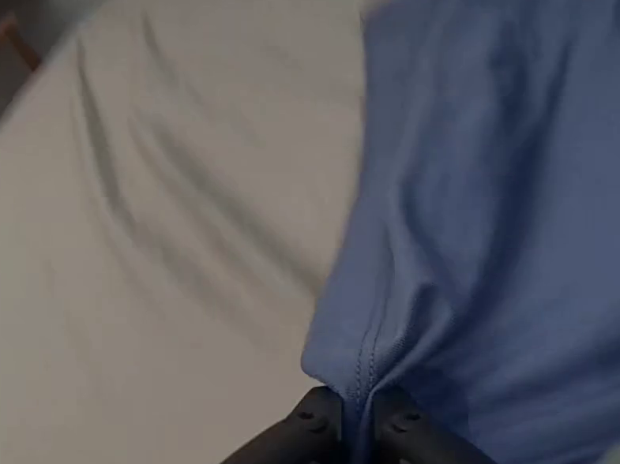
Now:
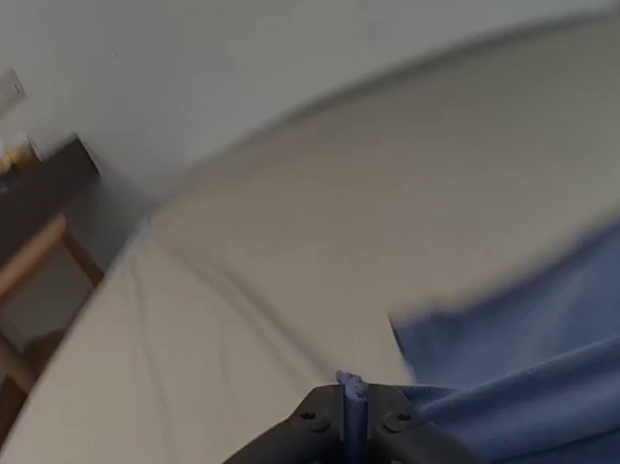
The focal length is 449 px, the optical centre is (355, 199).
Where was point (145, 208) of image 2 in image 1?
[85, 5]
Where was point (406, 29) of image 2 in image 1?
out of view
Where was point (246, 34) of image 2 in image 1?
out of view
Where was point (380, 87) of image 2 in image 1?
out of view
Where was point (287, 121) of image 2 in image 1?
out of view
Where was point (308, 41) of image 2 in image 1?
out of view
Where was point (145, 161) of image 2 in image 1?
out of view
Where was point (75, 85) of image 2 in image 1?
out of view
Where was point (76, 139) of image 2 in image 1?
out of view
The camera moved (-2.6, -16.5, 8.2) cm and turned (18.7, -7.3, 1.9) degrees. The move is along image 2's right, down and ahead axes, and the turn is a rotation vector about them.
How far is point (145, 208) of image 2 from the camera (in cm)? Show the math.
Same point in image 1: (85, 5)
Lens distortion: too large to triangulate
Depth ≈ 131.0 cm
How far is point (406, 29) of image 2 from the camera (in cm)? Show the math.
Same point in image 1: out of view, so can't triangulate
Depth ≈ 105.9 cm
